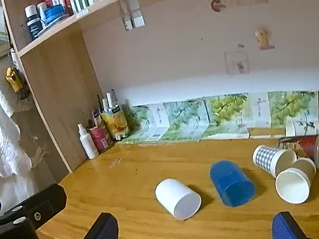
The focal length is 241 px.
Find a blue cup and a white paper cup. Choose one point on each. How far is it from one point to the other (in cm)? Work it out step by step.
Blue cup: pixel (231, 183), depth ≈ 45.5 cm
White paper cup: pixel (294, 184), depth ≈ 43.0 cm
Gap in the image plane ≈ 11.9 cm
Depth gap = 45.5 − 43.0 = 2.5 cm
Distance = √(gap in the image plane² + depth gap²) = √(11.9² + 2.5²) = 12.2 cm
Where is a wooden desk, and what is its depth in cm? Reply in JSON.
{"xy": [231, 238], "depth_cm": 41.2}
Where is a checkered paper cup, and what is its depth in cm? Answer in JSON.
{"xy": [273, 160], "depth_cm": 48.2}
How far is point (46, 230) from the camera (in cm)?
53.4
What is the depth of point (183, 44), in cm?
69.5
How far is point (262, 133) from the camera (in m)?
0.70
